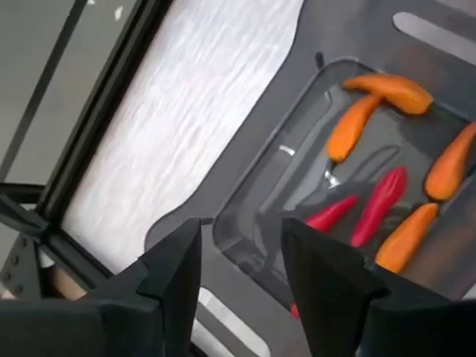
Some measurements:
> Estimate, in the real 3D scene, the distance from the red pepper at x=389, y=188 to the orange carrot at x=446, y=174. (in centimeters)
~3.3cm
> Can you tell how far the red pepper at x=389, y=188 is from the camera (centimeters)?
21.0cm, roughly.
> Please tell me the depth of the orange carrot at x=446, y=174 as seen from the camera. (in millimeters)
The camera is 197mm from the orange carrot at x=446, y=174.
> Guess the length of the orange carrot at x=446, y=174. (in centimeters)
Somewhere around 5.5cm.
